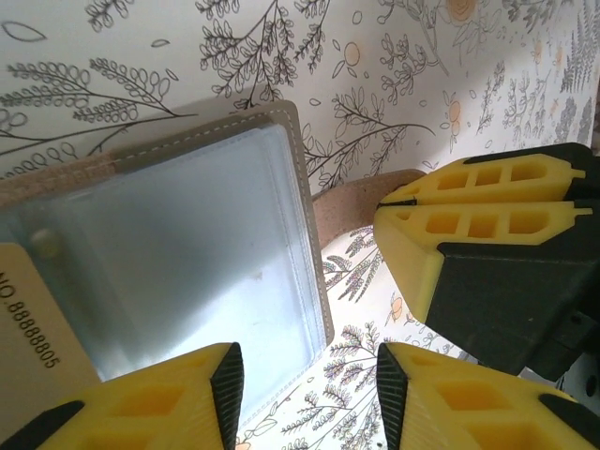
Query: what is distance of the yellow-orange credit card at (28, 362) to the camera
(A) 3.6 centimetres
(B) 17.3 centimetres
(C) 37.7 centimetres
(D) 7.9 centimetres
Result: D
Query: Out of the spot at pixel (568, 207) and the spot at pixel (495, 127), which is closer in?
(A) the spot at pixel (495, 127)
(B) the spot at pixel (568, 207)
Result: B
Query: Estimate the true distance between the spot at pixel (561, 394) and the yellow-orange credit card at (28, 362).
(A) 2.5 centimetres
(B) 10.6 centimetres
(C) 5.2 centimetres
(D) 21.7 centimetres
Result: B
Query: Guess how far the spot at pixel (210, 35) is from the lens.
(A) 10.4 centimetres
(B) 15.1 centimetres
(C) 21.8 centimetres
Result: A
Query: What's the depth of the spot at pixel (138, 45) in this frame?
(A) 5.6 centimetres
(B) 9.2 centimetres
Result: B
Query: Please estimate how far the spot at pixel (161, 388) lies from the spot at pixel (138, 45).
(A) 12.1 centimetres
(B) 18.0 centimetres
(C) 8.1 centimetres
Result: C
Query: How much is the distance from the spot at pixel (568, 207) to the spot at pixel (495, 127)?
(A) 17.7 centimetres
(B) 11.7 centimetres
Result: A
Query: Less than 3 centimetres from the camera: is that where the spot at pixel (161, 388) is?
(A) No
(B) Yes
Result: A
